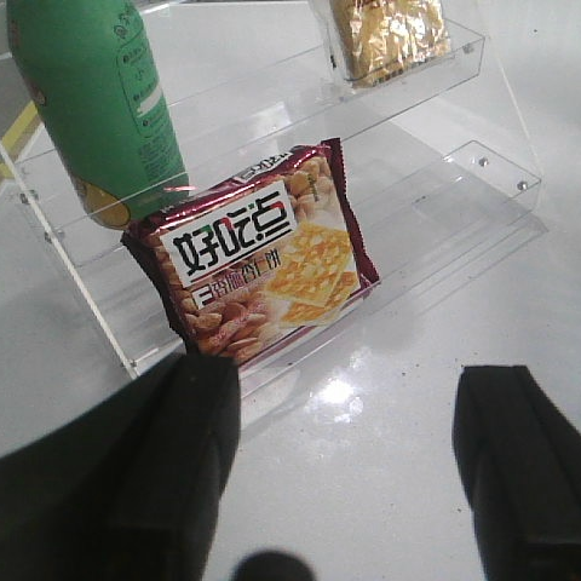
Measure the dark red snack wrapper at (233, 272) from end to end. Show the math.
Physical span: about 13.5 cm
Endpoints: (165, 306), (354, 215)
Span in pixels = sqrt((354 - 165)^2 + (306 - 215)^2) = 210 px
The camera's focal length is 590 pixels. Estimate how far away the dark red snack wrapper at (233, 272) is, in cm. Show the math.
Distance from the camera = focal length * physical span / span in pixels = 590 * 13.5 / 210 = 37.9 cm
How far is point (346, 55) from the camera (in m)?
0.428
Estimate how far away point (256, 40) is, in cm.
75.5
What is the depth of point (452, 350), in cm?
41.5
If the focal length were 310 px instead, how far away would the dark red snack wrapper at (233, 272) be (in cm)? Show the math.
Distance from the camera = focal length * physical span / span in pixels = 310 * 13.5 / 210 = 19.9 cm
